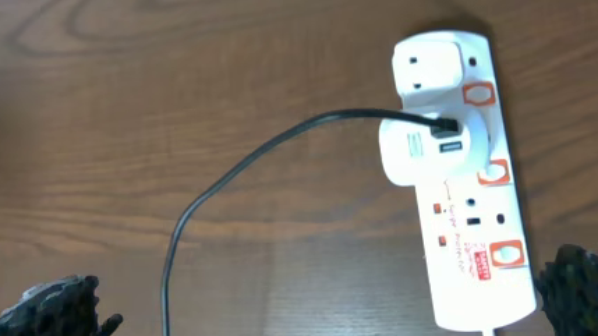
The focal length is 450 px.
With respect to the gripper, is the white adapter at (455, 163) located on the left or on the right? right
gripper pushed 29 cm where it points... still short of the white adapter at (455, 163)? no
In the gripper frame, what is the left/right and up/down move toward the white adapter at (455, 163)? right 9.5 cm, down 6.5 cm
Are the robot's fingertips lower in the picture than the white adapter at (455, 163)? yes
